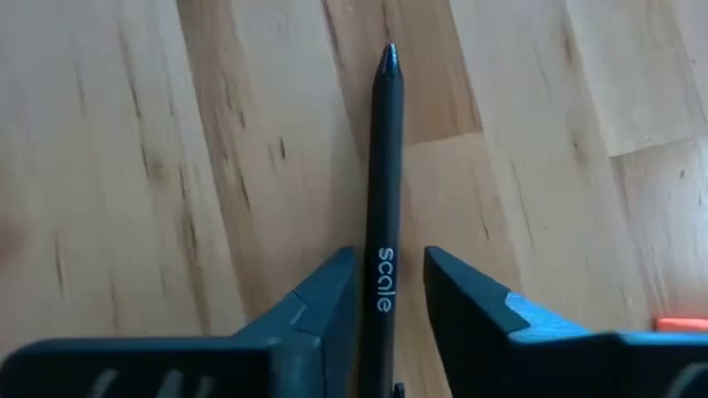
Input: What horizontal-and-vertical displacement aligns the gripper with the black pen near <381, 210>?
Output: 0.005 metres to the left / 0.016 metres up
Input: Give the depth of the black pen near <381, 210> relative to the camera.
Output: 0.105 metres
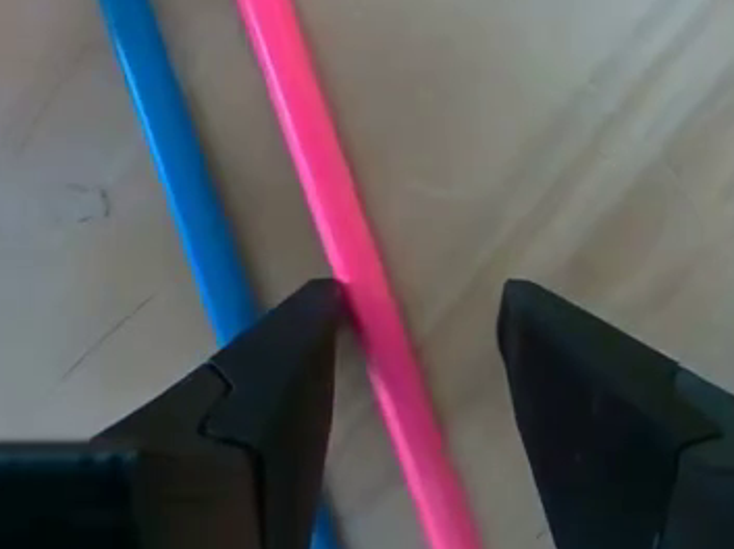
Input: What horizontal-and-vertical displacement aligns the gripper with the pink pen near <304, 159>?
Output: 0.021 metres to the left / 0.024 metres up
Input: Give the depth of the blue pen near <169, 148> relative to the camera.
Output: 0.107 metres
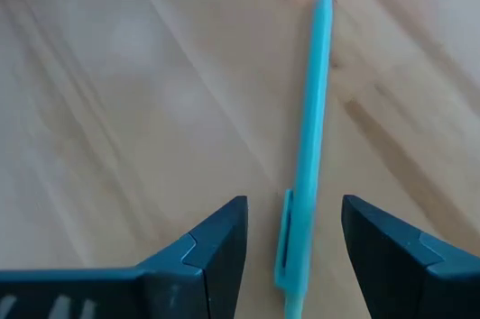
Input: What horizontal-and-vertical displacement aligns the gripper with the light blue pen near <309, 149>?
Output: 0.006 metres to the right / 0.017 metres up
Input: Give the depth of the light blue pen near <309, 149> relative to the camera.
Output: 0.120 metres
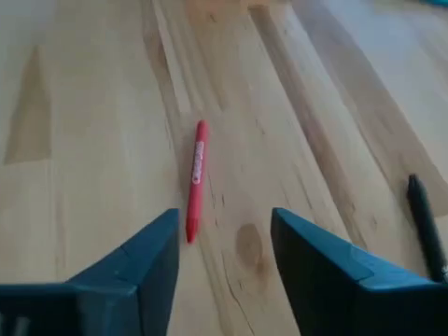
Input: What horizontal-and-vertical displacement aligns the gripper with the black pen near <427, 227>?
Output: 0.134 metres to the right / 0.047 metres down
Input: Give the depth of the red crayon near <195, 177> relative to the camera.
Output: 0.196 metres
